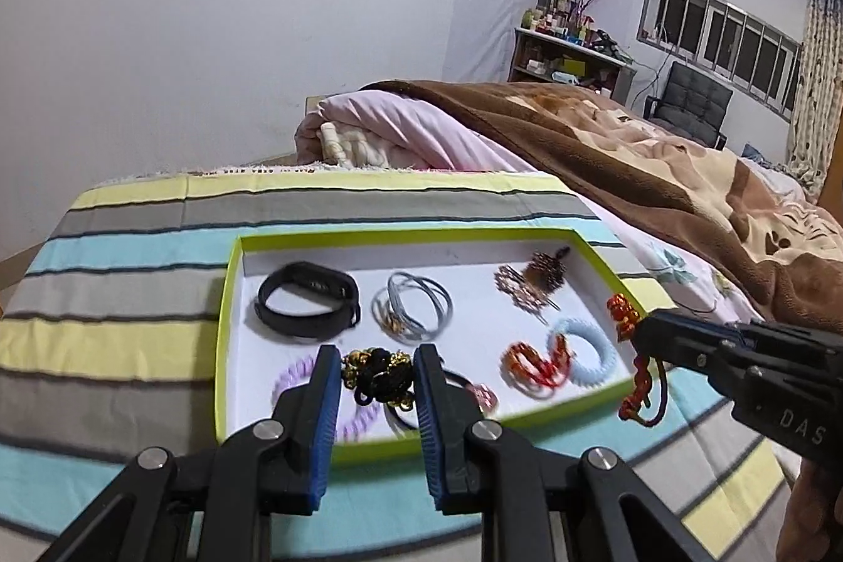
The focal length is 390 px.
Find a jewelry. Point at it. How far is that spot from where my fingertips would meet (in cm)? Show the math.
Where the fingertips would meet: pixel (374, 356), depth ≈ 13.1 cm
Jewelry: pixel (396, 322), depth ≈ 24.1 cm
Ahead = object depth − fingertip depth = 24.1 − 13.1 = 11.0 cm
Right of the fingertips ≈ 1.4 cm
Down from the fingertips ≈ 0.7 cm
Distance = √(ahead² + right² + down²) = √(11.0² + 1.4² + 0.7²) = 11.1 cm
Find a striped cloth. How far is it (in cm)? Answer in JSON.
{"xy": [96, 367], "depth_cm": 18.3}
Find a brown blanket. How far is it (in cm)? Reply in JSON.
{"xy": [689, 194], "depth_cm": 59.3}
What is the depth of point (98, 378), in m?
0.178
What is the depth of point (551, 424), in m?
0.194
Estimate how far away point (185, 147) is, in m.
1.113
